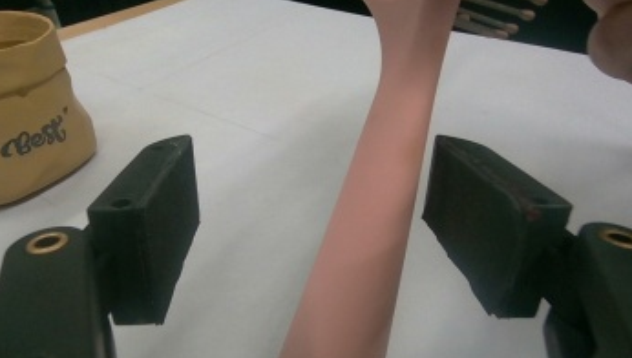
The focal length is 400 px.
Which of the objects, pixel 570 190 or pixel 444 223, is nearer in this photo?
pixel 444 223

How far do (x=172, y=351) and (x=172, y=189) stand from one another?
0.087m

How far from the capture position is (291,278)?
177mm

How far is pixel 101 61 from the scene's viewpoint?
355mm

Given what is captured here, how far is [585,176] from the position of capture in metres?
0.243

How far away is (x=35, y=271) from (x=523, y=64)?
0.404 meters

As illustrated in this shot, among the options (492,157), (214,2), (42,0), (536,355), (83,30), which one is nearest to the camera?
(492,157)

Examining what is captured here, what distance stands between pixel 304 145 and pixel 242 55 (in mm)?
158

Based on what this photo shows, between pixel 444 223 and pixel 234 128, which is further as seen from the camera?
pixel 234 128

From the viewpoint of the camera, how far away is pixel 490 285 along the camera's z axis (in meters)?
0.083

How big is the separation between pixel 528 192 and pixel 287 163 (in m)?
0.176

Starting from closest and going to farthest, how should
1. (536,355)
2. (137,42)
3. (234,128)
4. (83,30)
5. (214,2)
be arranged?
(536,355) → (234,128) → (137,42) → (83,30) → (214,2)

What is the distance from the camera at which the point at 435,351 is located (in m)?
0.153

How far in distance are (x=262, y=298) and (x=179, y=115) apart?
0.556 ft

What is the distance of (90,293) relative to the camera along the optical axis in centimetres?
5.9

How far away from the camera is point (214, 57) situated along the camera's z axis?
368 mm

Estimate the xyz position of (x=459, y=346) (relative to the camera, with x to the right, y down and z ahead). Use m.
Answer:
(0.056, 0.065, 0.156)

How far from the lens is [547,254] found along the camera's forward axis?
2.97 inches

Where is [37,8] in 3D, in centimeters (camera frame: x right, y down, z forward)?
(-100.9, -61.9, 138.5)

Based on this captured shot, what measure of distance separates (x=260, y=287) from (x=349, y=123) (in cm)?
15.1

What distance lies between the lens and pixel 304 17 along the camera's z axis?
461mm

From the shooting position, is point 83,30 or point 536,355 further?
point 83,30

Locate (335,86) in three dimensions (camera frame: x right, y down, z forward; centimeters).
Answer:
(1.5, -7.6, 32.9)
